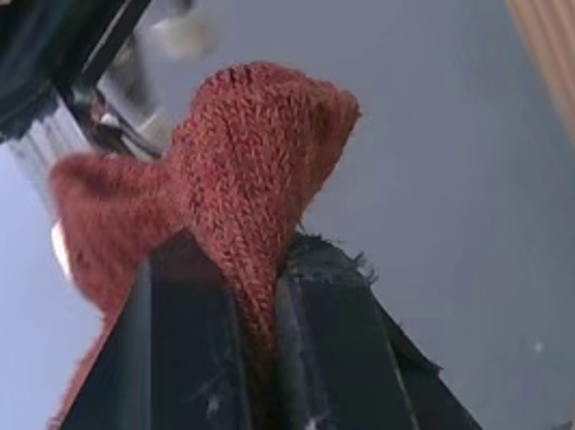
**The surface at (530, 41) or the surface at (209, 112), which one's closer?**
the surface at (209, 112)

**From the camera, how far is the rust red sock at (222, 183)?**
0.085 metres

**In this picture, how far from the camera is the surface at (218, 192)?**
0.085 metres

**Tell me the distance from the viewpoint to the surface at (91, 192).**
0.105 metres

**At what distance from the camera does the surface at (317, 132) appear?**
0.094 metres

